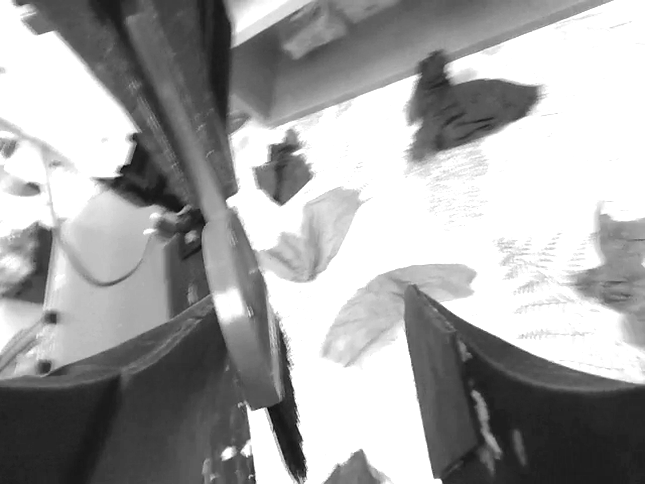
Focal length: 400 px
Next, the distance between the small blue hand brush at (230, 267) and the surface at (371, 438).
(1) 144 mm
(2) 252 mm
(2) 252 mm
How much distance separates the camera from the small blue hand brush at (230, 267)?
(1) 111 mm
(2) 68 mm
(1) 111 mm
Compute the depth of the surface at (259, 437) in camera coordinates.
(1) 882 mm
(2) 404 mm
(2) 404 mm
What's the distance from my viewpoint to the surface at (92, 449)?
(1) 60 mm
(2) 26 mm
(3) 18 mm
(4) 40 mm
(1) 60 mm
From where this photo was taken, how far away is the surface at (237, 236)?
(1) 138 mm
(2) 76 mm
(1) 138 mm
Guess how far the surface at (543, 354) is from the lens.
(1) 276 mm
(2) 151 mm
(1) 276 mm
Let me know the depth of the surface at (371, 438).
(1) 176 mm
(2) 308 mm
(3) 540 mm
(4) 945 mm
(2) 308 mm
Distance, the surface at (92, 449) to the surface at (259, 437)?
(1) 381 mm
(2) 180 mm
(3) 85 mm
(1) 381 mm
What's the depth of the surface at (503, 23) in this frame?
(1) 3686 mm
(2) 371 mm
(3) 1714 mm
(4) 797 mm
(2) 371 mm
